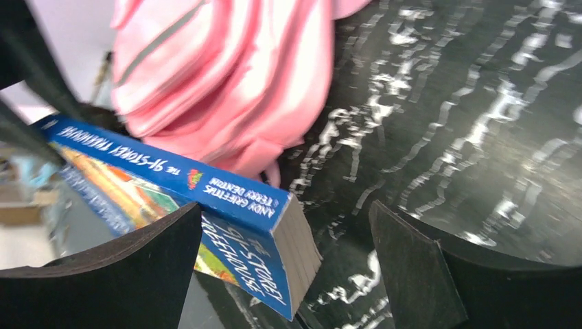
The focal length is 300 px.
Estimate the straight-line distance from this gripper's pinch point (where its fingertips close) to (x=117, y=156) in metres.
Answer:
0.103

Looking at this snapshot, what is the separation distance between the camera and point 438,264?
0.081 meters

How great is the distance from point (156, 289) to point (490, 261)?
0.313ft

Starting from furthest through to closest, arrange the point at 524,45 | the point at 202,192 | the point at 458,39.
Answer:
the point at 458,39, the point at 524,45, the point at 202,192

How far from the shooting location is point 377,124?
341 millimetres

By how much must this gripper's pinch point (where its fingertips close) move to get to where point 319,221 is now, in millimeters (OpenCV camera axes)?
(37, 49, 226)

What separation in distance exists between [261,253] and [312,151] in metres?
0.246

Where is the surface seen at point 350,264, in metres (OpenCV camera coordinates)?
(0.069, 0.114, 0.347)

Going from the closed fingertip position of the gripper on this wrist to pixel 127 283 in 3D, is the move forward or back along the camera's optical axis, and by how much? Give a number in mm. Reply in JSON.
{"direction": "back", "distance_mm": 71}

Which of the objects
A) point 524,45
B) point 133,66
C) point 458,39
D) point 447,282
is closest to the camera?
point 447,282

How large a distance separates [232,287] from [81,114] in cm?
33.4

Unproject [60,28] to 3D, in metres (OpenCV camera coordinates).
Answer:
(-0.508, -0.306, 0.646)

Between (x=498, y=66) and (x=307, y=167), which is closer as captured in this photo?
(x=498, y=66)

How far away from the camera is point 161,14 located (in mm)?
352

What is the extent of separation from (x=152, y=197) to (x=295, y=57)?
23.4 centimetres

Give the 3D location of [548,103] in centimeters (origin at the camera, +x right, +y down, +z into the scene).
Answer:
(22.4, -5.5, 25.6)

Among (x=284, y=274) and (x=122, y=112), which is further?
(x=122, y=112)

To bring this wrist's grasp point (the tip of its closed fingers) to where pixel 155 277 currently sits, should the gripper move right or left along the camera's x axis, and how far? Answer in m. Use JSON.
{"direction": "left", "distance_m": 0.042}

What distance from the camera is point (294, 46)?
1.086 feet

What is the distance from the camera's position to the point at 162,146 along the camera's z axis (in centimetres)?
38.9

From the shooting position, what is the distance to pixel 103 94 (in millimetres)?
752

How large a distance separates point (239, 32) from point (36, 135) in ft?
0.618

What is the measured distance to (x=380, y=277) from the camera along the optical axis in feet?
1.070

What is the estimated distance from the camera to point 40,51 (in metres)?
0.183

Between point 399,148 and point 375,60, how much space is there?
10.9 cm

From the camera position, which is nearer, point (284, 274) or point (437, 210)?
point (284, 274)

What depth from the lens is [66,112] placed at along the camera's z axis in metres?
0.206
